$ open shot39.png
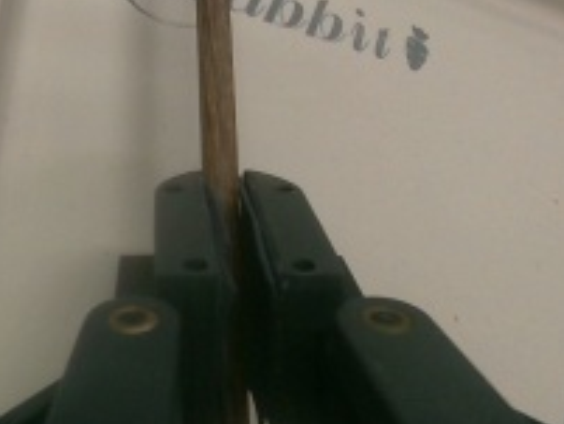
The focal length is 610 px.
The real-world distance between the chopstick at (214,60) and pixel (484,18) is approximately 14.5cm.
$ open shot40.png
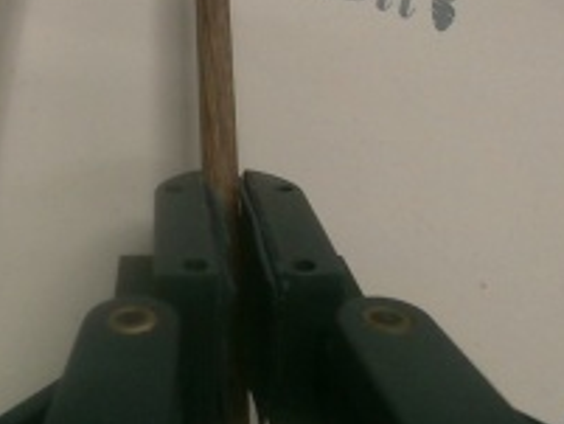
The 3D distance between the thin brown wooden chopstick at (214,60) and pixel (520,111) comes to 10.3cm.
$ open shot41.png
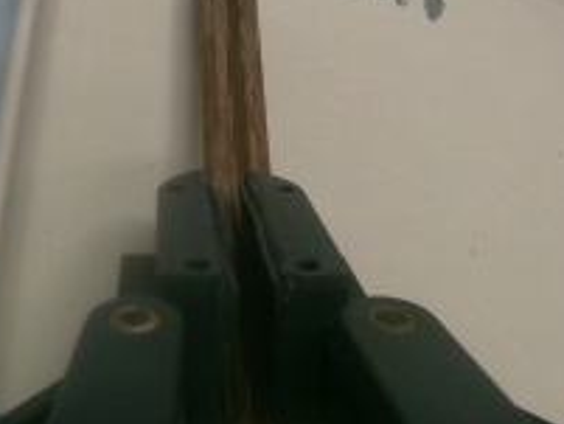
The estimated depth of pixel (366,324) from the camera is 7.3cm.
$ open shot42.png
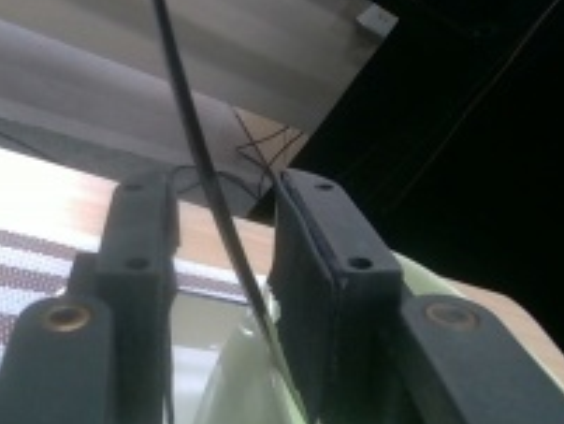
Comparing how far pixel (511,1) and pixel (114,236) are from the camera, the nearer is pixel (114,236).
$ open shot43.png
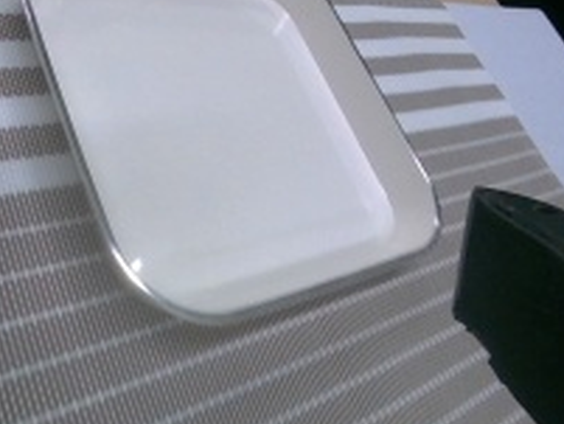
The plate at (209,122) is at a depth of 22.8cm.
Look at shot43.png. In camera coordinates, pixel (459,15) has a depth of 40.9cm.
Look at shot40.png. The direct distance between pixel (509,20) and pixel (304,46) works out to 8.6cm.
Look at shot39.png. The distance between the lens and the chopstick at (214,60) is 11.4cm.
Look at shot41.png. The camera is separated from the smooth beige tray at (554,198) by 19.7cm.
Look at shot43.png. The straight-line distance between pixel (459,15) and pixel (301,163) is 21.8cm.
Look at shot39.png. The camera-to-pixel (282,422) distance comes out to 8.1cm.
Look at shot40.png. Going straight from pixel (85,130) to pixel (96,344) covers 6.0cm.
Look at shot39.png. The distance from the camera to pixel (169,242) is 8.1cm.
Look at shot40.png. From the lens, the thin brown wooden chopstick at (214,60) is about 12.4cm away.
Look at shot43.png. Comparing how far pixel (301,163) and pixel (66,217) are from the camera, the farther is pixel (301,163).
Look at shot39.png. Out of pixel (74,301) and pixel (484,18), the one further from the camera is pixel (484,18).
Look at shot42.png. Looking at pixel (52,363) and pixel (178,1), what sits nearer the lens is pixel (52,363).
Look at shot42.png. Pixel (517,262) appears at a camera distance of 128.6cm.
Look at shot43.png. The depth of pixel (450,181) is 31.1cm.
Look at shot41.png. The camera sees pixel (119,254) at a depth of 10.5cm.
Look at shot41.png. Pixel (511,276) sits 17.1cm from the camera.
